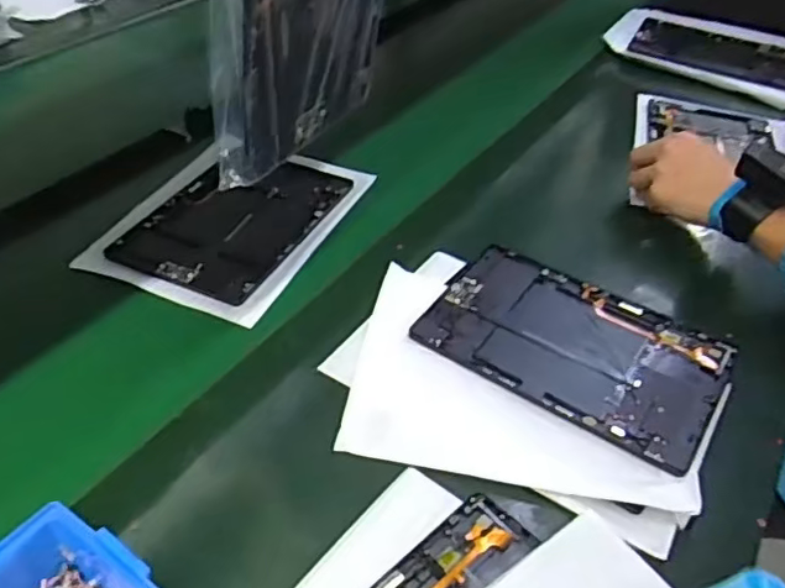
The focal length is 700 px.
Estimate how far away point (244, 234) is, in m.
0.724
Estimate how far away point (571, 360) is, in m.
0.581
